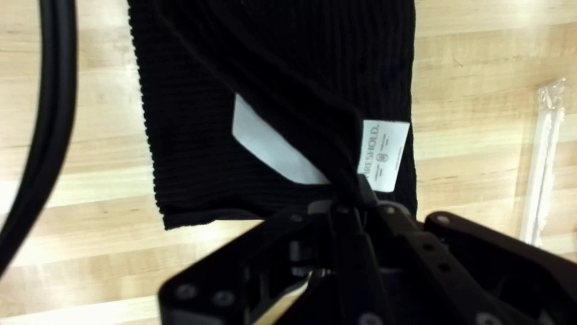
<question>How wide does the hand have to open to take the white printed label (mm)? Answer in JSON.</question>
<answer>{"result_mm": 21}</answer>
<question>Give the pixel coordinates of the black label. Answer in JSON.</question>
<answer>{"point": null}</answer>
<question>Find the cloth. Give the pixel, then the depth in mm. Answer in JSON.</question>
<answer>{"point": [194, 149], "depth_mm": 243}</answer>
